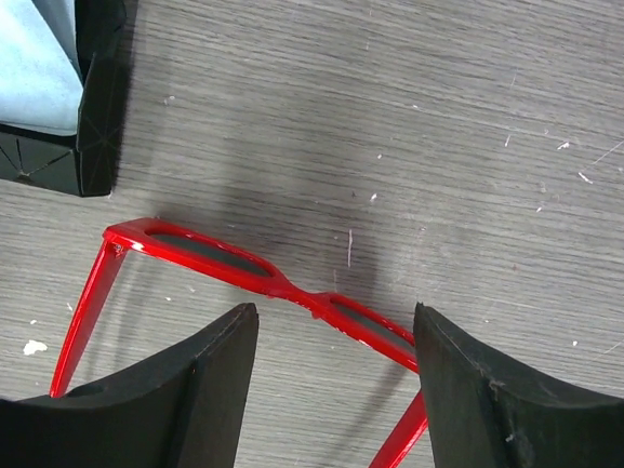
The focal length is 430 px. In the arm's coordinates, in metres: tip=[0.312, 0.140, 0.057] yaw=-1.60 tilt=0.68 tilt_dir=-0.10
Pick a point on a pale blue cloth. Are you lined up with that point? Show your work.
Pale blue cloth: pixel (41, 87)
Where the gripper would land if lowered straight down: (332, 299)
Offset right in the picture ≈ -0.105 m
Offset up in the picture ≈ 0.081 m
Picture right, in the arm's axes = (cos(yaw), sin(yaw)) = (cos(-1.60), sin(-1.60)) = (-0.029, -1.000)
Picture up, in the arm's axes = (-sin(yaw), cos(yaw)) = (1.000, -0.029)
Move = offset right × picture right + offset up × picture up = -0.105 × (-0.029, -1.000) + 0.081 × (1.000, -0.029) = (0.084, 0.103) m
Goal = tip + move = (0.312, 0.140) + (0.084, 0.103) = (0.396, 0.243) m
Distance to move = √(0.084² + 0.103²) = 0.133 m
Lined up (within 0.02 m)? 0.133 ≥ 0.02, so no
